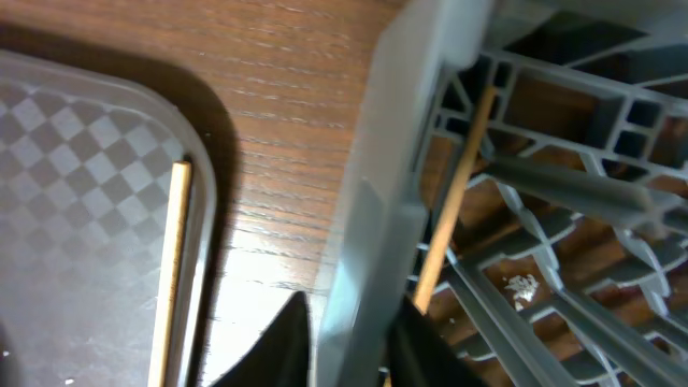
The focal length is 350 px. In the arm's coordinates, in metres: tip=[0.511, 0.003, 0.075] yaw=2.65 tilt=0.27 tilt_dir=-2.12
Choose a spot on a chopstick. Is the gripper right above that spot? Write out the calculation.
Chopstick: pixel (180, 183)
Going straight down, the gripper lands at: (340, 320)
Gap right in the image ≈ -0.075 m
Gap up in the image ≈ 0.027 m
Image right, in the arm's axes = (cos(yaw), sin(yaw)) = (cos(2.65), sin(2.65)) = (-0.882, 0.472)
Image up, in the arm's axes = (-sin(yaw), cos(yaw)) = (-0.472, -0.882)
Move = gap right · image right + gap up · image up = -0.075 · (-0.882, 0.472) + 0.027 · (-0.472, -0.882) = (0.053, -0.059) m
Goal = tip + move = (0.511, 0.003) + (0.053, -0.059) = (0.564, -0.056) m
Length of the move = √(0.053² + (-0.059)²) = 0.079 m
Lined up (within 0.02 m)? 0.079 ≥ 0.02, so no
